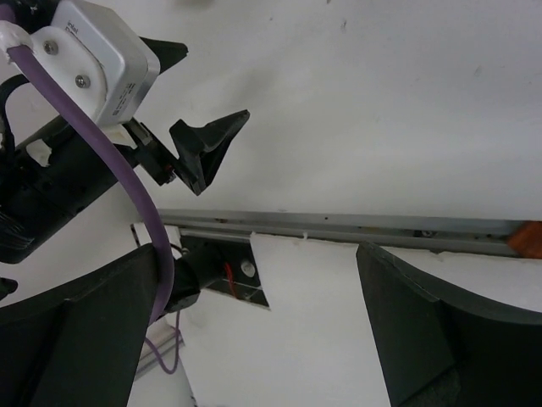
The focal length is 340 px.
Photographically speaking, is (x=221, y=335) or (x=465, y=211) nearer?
(x=465, y=211)

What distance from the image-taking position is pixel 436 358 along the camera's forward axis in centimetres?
7.9

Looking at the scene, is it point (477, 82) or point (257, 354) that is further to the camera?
point (257, 354)

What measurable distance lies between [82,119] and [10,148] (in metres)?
0.108

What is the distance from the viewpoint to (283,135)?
38.7 centimetres

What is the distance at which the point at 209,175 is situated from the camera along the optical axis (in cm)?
28.7

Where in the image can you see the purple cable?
(127, 182)

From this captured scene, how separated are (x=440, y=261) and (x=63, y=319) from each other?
1.018ft

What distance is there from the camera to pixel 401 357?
0.100 meters

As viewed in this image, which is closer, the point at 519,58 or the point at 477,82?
the point at 519,58

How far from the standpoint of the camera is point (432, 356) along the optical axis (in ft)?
0.266

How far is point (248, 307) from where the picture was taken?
559 mm

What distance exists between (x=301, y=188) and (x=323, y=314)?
0.560 feet

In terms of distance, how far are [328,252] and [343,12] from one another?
0.818 ft

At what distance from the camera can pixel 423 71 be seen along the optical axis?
0.266 meters

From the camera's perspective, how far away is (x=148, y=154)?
8.67 inches

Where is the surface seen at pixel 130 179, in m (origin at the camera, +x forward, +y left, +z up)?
(0.125, 0.053, 0.010)

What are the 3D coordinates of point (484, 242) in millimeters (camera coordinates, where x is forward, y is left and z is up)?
(297, -190, -32)
